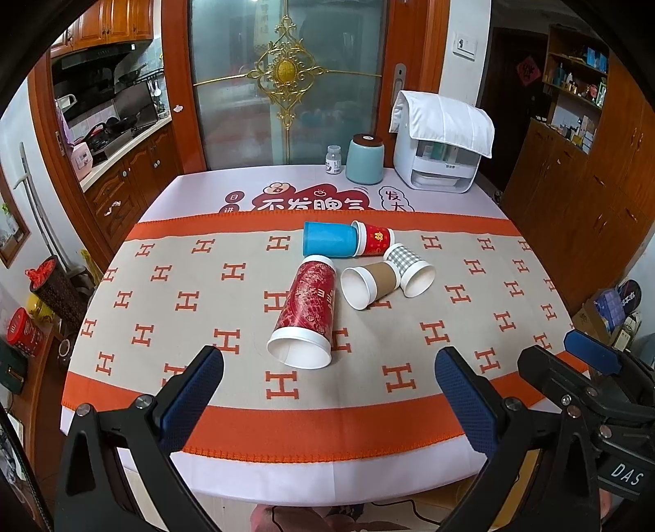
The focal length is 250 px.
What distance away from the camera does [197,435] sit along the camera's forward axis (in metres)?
0.27

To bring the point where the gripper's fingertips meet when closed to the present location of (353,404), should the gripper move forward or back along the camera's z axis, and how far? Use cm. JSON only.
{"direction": "forward", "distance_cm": 19.2}

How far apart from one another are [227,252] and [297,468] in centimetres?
42.8

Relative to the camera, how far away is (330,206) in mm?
631

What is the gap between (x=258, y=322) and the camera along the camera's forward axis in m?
0.40

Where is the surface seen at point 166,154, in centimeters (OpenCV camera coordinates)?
(-138.2, -106.5, 166.8)

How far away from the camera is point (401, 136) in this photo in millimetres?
659

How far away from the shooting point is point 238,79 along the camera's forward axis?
22.64 inches

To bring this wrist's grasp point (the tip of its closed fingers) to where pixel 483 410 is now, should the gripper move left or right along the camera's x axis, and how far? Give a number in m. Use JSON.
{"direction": "right", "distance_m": 0.054}

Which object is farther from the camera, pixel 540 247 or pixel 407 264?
pixel 540 247

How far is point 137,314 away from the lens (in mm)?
391

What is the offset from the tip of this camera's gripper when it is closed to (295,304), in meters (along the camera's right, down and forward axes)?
(-0.041, 0.001, 0.212)

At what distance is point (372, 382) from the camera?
1.131ft

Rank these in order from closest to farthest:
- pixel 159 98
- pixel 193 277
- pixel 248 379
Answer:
pixel 248 379
pixel 193 277
pixel 159 98

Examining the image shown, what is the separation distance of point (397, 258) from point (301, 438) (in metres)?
0.33

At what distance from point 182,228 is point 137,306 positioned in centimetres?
24.0

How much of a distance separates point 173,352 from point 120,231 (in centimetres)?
142.6

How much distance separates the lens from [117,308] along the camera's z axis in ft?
1.29

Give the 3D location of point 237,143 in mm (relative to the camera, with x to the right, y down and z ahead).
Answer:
(-310, -473, 754)

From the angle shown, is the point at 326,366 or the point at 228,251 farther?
the point at 228,251

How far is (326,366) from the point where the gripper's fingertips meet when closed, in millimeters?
249

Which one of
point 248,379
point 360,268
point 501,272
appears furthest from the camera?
point 501,272

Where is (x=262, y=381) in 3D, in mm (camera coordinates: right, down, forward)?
(-93, 152, 339)

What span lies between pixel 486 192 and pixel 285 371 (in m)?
2.90

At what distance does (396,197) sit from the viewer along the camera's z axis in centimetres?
68.2

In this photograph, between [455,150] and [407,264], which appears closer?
[407,264]

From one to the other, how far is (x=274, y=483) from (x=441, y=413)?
0.26 metres
